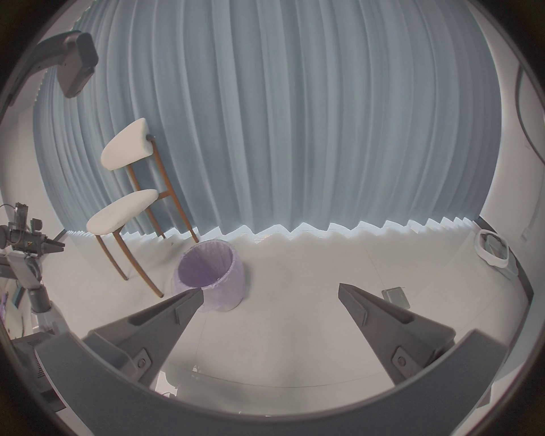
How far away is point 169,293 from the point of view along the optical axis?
59.9 cm

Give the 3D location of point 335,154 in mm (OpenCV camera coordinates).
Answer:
(305, -310, 644)

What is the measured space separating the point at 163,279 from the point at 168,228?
1.471ft

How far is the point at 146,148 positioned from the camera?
0.51m

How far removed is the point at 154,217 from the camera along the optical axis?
2.953 feet

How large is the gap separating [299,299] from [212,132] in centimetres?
85.8

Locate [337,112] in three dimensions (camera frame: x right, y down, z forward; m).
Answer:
(0.290, -0.473, 0.535)

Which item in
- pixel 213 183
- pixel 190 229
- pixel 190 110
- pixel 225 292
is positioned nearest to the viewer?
pixel 225 292

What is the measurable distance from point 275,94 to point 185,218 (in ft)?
2.70

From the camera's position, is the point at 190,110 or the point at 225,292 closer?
the point at 225,292

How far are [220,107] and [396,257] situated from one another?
1.19 metres

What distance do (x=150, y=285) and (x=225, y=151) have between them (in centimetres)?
75.9

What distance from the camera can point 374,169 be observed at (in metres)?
0.67

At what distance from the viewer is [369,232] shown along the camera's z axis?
2.849ft

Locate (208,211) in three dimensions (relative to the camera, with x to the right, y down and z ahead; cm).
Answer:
(-41.7, -5.2, 92.1)

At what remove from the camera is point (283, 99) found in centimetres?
51.6

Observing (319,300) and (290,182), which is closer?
(319,300)

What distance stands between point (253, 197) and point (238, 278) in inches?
17.54

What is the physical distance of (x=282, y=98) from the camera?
51.5 centimetres

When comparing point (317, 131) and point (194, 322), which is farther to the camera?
point (317, 131)

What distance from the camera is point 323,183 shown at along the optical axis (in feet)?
2.42

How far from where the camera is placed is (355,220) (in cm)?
84.9

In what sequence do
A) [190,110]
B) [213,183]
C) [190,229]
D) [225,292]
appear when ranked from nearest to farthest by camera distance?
[225,292] → [190,110] → [213,183] → [190,229]
